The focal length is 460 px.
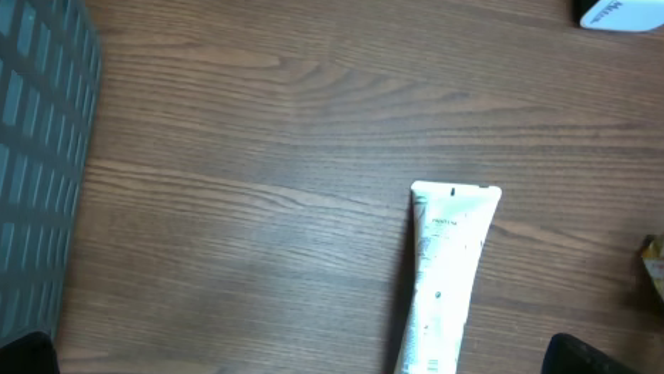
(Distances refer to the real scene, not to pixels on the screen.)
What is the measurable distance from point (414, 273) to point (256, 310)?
0.459 feet

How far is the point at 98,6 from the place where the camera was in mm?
406

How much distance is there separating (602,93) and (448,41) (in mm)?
169

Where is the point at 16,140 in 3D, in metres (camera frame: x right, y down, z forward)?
(-0.159, -0.024, 0.218)

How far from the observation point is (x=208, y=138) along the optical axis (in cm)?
41.0

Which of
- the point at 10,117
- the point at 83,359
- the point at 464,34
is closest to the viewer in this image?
the point at 10,117

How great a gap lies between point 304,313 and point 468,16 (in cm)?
33.3

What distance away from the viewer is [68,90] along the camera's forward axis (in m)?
0.293

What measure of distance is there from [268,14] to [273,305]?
0.270 meters

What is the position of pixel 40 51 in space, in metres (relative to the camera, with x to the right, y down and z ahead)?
(-0.158, -0.073, 0.237)

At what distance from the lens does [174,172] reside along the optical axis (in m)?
0.400

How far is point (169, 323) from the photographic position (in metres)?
0.384

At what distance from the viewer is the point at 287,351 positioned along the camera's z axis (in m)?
0.400

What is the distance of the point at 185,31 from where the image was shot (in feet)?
1.374

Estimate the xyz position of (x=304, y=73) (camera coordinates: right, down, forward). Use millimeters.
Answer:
(-26, -107, 436)

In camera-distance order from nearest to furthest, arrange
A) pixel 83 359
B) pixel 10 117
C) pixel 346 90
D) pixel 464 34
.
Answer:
pixel 10 117
pixel 83 359
pixel 346 90
pixel 464 34

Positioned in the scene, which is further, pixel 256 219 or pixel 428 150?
pixel 428 150

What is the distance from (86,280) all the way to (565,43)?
0.516m

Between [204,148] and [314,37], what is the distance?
15.0 cm

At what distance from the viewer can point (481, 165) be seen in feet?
1.505

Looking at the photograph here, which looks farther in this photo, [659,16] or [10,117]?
[659,16]

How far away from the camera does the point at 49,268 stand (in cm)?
30.2

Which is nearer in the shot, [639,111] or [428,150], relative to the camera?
[428,150]
